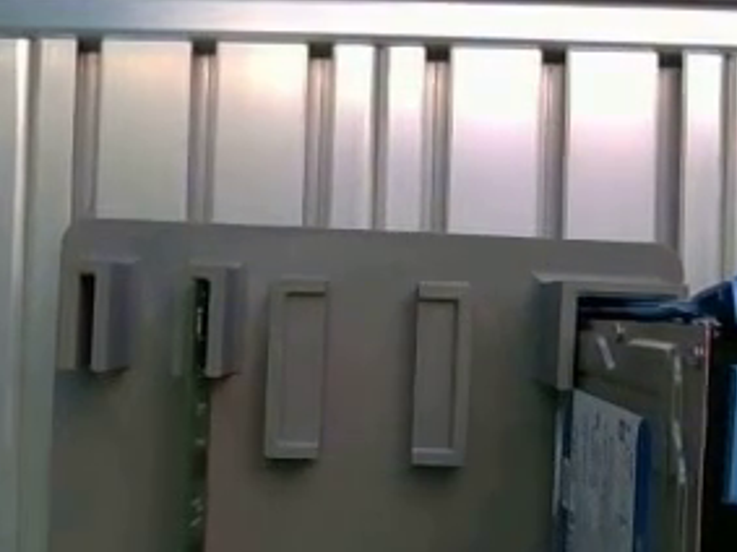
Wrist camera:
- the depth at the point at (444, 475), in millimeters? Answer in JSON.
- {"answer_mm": 337}
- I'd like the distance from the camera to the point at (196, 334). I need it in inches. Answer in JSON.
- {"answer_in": 12.7}
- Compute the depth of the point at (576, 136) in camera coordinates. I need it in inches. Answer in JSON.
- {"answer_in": 13.7}
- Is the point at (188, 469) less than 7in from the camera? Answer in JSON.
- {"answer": false}
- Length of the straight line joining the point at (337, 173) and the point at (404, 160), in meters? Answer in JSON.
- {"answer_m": 0.023}
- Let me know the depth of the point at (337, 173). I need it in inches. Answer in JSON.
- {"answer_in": 13.8}
